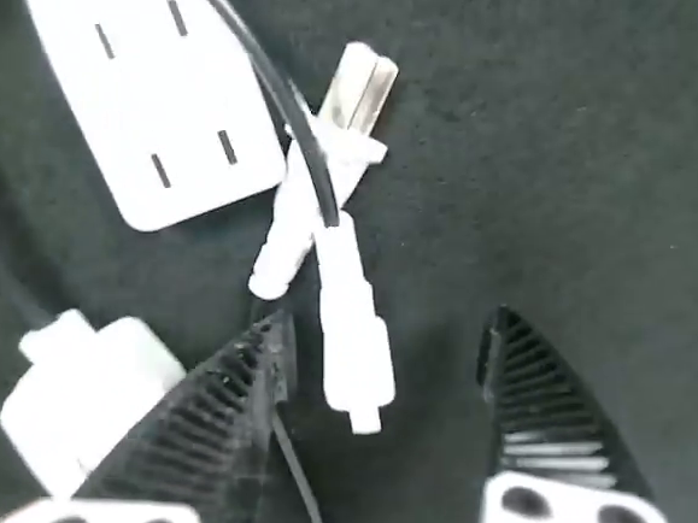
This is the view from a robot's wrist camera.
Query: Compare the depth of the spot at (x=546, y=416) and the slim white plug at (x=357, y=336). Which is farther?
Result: slim white plug at (x=357, y=336)
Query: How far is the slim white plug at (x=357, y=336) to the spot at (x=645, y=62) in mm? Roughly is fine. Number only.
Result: 102
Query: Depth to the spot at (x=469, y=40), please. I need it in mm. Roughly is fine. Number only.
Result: 128
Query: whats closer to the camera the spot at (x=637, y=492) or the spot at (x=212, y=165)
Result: spot at (x=637, y=492)
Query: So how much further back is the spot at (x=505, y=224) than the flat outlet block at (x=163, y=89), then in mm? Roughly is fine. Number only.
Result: 45
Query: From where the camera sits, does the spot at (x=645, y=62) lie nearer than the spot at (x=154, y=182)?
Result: No
